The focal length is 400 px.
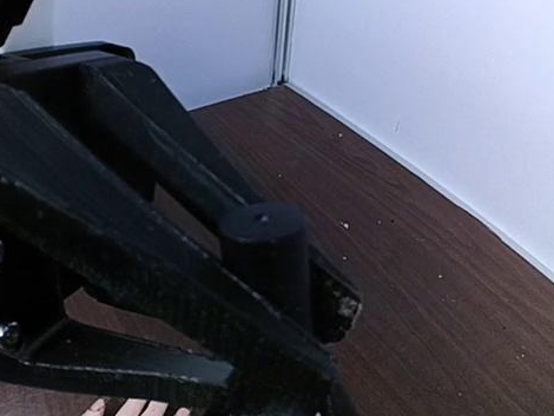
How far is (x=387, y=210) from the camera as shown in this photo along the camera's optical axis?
0.55 meters

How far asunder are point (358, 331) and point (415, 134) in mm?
359

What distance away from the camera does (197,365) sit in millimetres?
69

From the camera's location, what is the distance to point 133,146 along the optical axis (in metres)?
0.08

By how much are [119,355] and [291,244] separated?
4.1cm

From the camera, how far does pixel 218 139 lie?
63.5cm

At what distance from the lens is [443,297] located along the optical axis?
1.448 ft

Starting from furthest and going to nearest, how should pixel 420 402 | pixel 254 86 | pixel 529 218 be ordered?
pixel 254 86 → pixel 529 218 → pixel 420 402

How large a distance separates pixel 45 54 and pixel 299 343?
85mm

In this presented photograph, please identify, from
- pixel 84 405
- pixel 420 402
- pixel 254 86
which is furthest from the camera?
pixel 254 86

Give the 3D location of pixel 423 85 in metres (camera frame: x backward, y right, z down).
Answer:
(-0.573, 0.229, -0.188)

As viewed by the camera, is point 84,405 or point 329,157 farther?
point 329,157

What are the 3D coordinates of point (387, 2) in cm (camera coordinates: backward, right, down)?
(-56.3, 17.7, -32.4)

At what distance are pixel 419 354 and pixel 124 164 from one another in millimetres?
389

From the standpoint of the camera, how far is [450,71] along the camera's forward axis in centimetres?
52.5

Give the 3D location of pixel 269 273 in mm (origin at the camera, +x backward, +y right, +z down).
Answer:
(-63, -1, 10)

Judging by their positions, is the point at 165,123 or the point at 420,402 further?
the point at 420,402

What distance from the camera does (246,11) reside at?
70.3 centimetres

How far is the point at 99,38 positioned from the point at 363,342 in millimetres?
576

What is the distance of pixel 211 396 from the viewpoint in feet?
0.22

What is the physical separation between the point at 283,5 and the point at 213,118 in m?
0.28

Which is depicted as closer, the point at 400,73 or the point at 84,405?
the point at 84,405

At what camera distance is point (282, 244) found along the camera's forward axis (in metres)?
0.06
